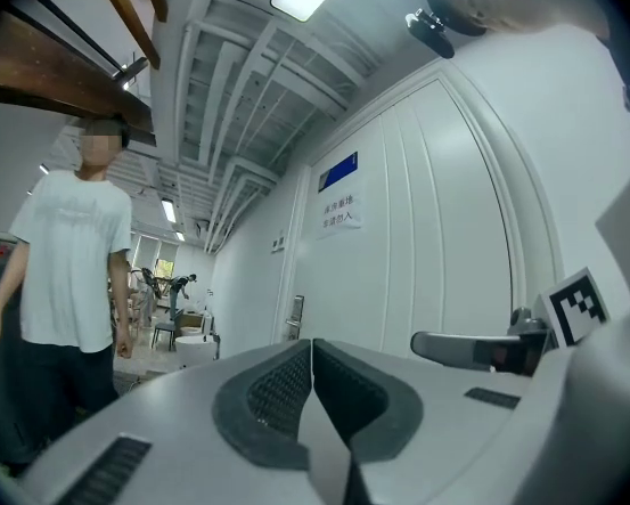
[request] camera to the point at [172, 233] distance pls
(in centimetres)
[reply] 337 cm
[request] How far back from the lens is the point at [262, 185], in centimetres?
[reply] 179 cm
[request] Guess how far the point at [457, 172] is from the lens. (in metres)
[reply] 0.38 m
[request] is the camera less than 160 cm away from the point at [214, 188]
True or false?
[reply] false
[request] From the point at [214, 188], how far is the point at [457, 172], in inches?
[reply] 111 in
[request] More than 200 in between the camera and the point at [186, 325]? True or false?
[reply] false
